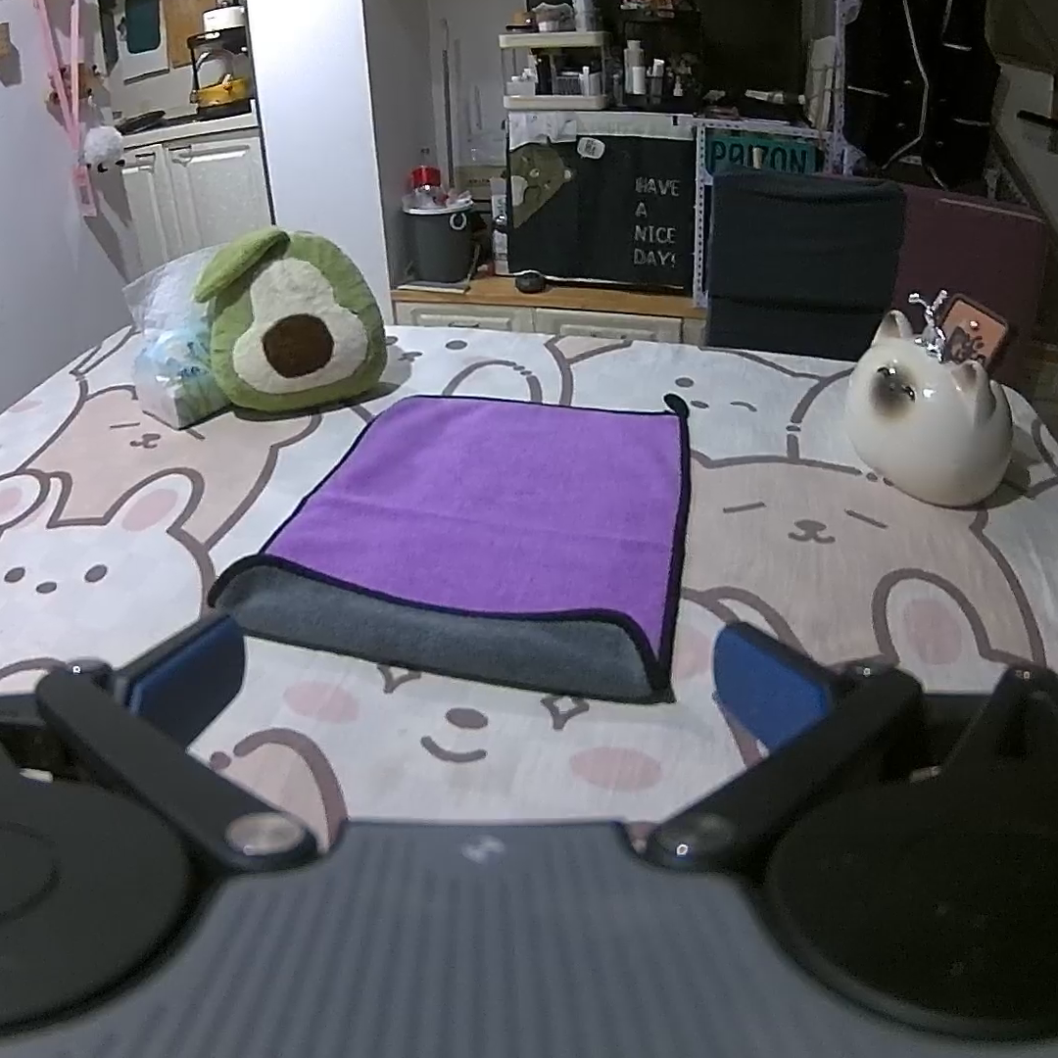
Which direction, right or left, gets the white cat-shaped ceramic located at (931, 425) over to the plastic bag located at (174, 386)? -> left
In the picture, would the white cat-shaped ceramic be moved right or left to get to the green avocado plush? -> left
Is the green avocado plush under 4 inches wide? Yes or no? -> no
